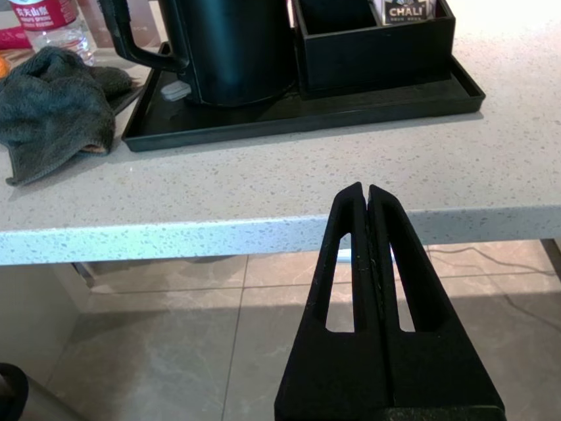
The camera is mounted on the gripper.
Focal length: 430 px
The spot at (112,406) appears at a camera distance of 121.7 cm.
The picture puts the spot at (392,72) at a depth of 46.4 cm.
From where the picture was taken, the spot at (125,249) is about 37.4 cm away.
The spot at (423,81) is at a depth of 46.2 cm.
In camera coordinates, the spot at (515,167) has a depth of 34.8 cm.
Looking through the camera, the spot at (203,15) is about 42.3 cm away.
